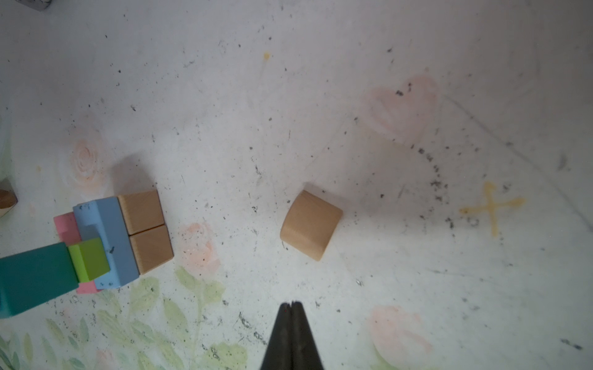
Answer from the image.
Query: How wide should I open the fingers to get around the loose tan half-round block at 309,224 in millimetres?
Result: 29
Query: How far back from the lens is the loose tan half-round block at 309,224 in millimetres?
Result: 123
